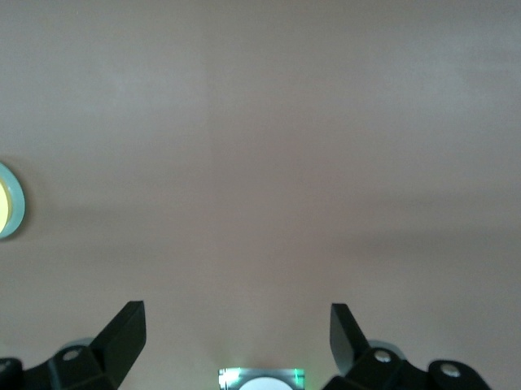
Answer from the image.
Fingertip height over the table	457 millimetres
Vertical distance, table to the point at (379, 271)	0 millimetres
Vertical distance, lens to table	604 millimetres
